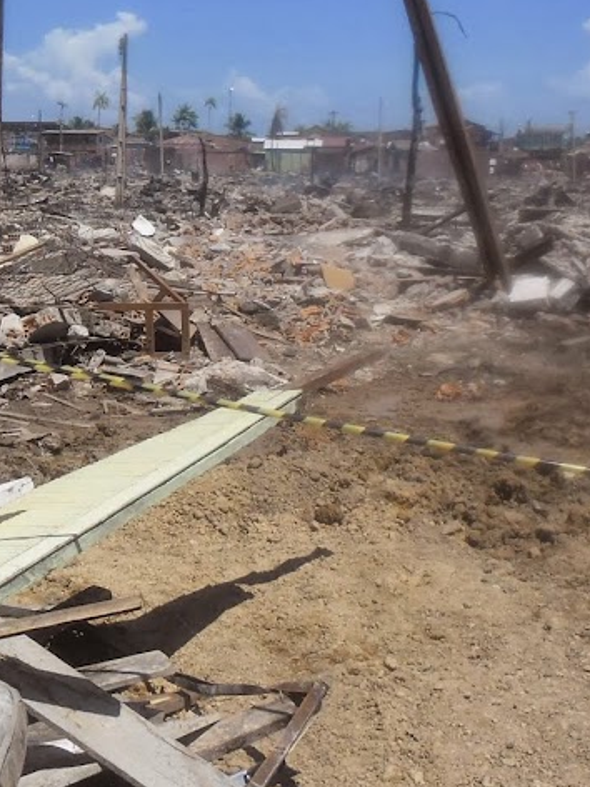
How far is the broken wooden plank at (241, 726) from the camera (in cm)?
338.1
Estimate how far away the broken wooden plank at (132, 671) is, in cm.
327.0
